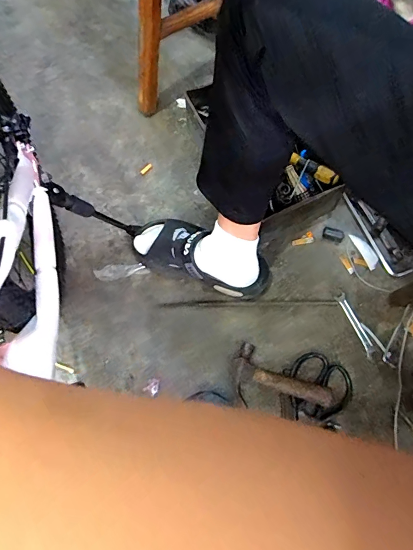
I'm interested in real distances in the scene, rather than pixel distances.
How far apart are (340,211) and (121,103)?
604 millimetres

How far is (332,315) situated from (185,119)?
571 mm

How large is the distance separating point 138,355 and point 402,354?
49.6 cm

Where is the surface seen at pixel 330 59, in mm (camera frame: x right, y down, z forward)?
(138, -239, 387)

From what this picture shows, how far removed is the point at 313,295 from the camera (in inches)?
29.49

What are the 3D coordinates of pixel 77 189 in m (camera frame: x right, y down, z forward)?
(-0.286, -0.194, 0.843)

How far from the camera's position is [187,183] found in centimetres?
83.8

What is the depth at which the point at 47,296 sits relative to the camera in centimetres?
53.0

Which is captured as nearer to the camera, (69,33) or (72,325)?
(72,325)

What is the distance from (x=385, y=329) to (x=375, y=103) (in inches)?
18.17

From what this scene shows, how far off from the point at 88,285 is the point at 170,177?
0.980 feet

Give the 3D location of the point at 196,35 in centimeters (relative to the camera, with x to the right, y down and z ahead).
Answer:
(-2.7, -65.9, 96.9)

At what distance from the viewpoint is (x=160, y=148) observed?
0.875m

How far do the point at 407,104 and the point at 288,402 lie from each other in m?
0.516

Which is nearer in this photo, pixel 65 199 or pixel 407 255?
pixel 65 199

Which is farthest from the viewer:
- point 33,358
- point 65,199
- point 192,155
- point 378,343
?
point 192,155

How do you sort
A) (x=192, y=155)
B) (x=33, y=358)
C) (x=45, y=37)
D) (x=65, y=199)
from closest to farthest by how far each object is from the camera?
1. (x=33, y=358)
2. (x=65, y=199)
3. (x=192, y=155)
4. (x=45, y=37)

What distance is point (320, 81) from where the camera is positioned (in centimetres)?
39.9

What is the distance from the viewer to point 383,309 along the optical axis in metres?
0.734

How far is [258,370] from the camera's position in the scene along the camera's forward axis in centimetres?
69.4

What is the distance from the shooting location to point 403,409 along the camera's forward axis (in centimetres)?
67.3

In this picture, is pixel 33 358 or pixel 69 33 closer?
pixel 33 358

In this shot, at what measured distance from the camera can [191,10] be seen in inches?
29.57
